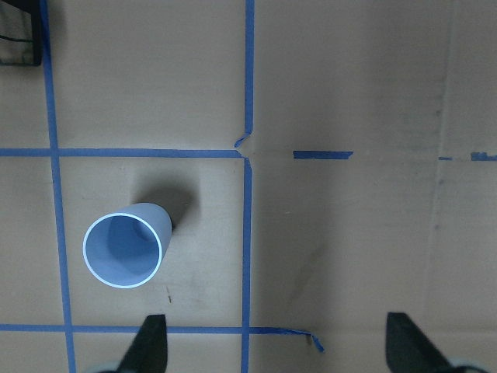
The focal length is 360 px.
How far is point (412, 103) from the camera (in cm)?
43.5
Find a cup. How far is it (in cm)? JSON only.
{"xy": [126, 242], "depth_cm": 44.0}
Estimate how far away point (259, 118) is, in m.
0.439
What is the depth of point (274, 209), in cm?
45.9
